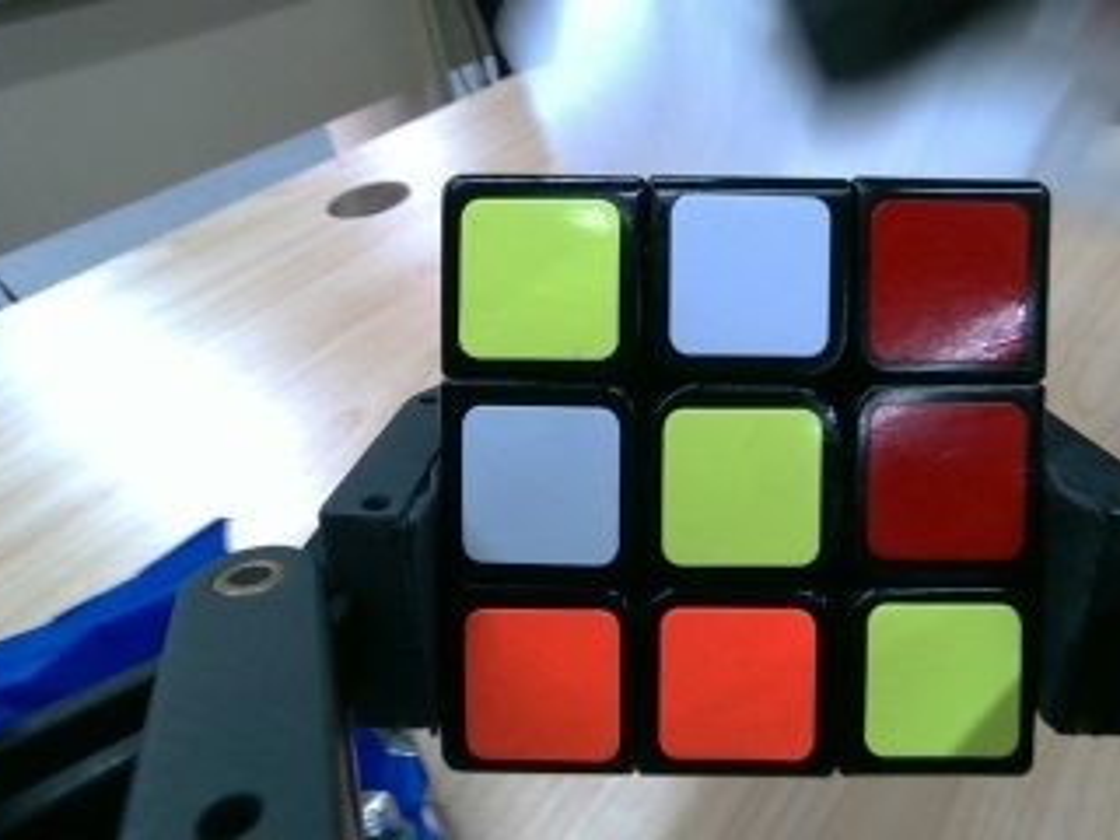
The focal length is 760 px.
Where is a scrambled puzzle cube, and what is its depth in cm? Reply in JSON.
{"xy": [743, 348], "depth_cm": 7.7}
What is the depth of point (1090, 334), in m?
0.276
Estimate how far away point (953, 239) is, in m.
0.076
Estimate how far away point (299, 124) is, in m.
1.632
